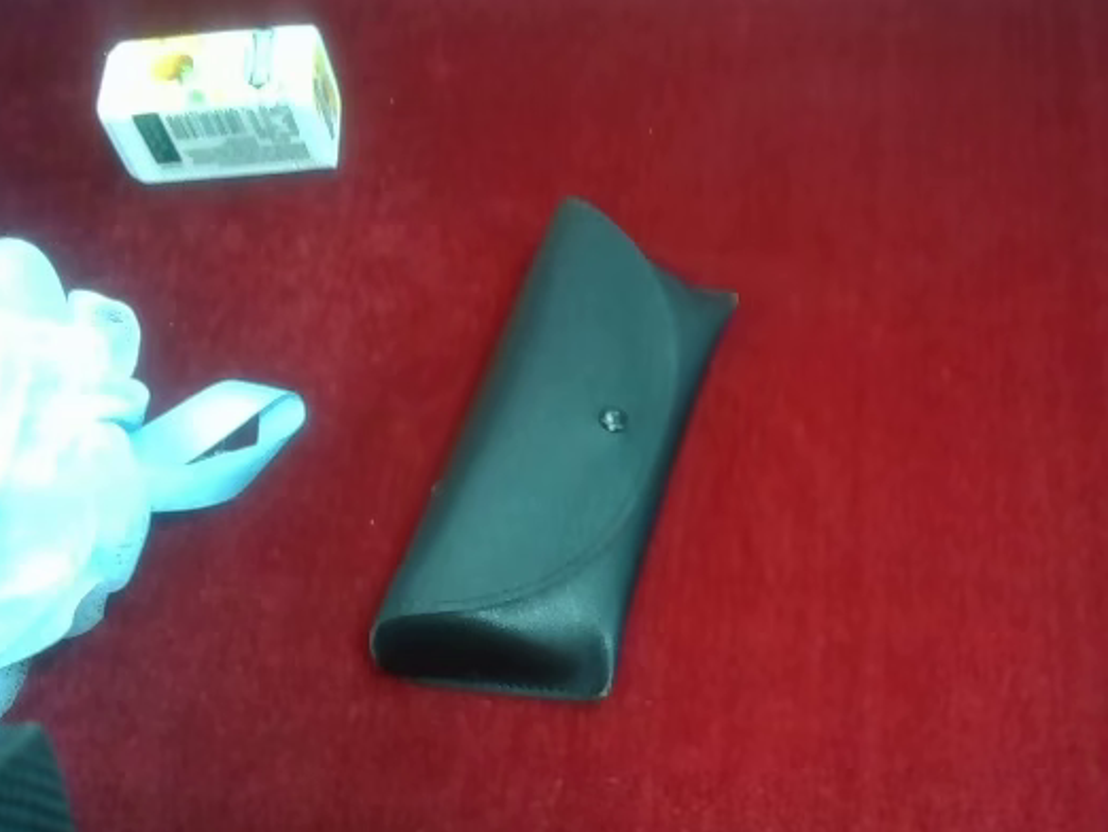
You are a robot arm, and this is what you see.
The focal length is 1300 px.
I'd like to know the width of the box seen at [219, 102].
Maybe 0.052 m.
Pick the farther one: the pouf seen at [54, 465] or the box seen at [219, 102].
It's the box.
